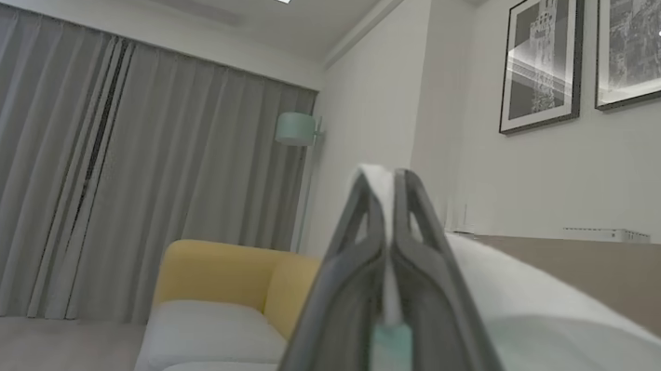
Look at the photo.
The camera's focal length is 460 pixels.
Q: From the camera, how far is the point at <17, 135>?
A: 325.3 cm
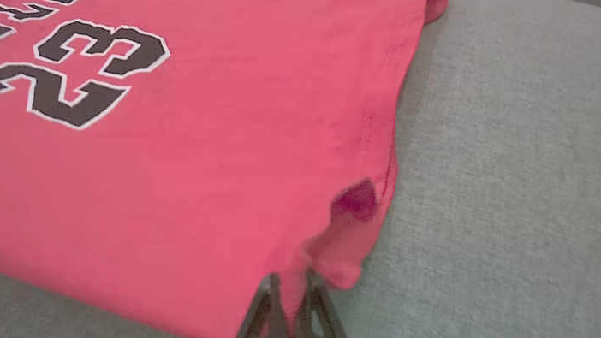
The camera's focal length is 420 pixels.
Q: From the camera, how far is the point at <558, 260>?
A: 20.3 cm
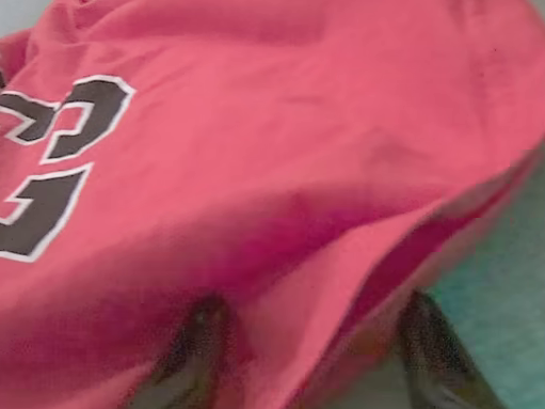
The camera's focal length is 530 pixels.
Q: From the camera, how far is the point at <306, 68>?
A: 15.6 cm
